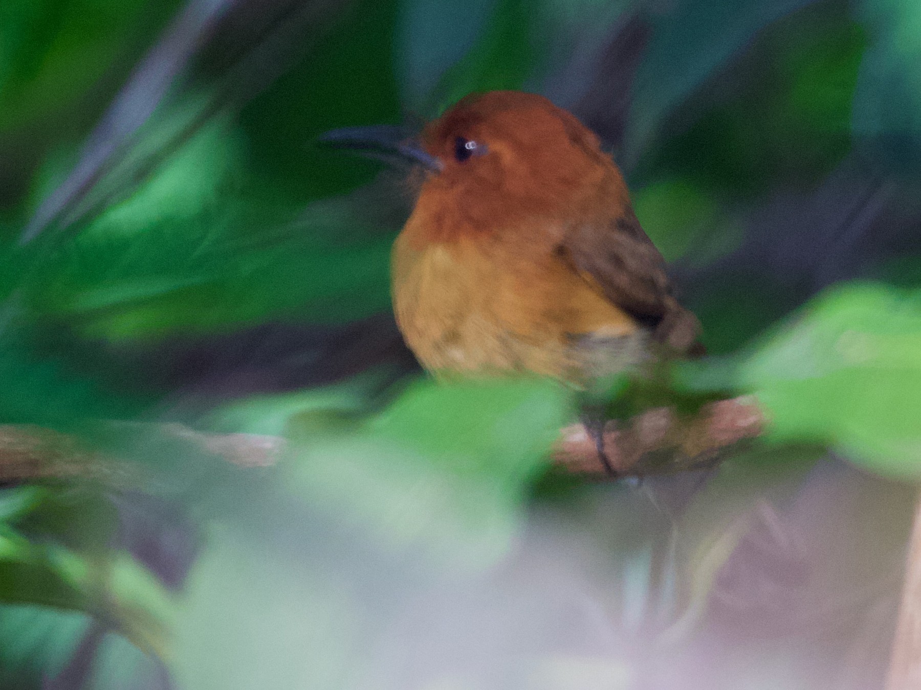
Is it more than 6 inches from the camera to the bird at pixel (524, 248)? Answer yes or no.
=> Yes.
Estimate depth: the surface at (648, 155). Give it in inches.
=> About 12 inches.
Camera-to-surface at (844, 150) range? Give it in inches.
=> About 12 inches.
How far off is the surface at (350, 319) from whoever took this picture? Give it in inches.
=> About 12 inches.
